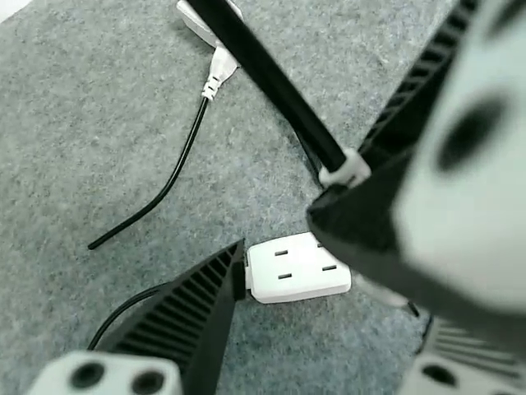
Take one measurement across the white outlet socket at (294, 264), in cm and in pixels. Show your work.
Real size ≈ 3.2 cm
Edges: (290, 235), (301, 300)
Size in the image = sqrt((301 - 290)^2 + (300 - 235)^2) = 66 px
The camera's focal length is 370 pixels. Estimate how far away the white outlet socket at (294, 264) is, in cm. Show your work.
Distance = focal length * real size / size in the image = 370 * 3.2 / 66 = 17.9 cm
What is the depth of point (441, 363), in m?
0.07
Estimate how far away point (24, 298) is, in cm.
23.7
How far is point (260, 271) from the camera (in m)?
0.19
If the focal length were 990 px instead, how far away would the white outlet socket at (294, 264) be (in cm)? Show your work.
Distance = focal length * real size / size in the image = 990 * 3.2 / 66 = 48.0 cm
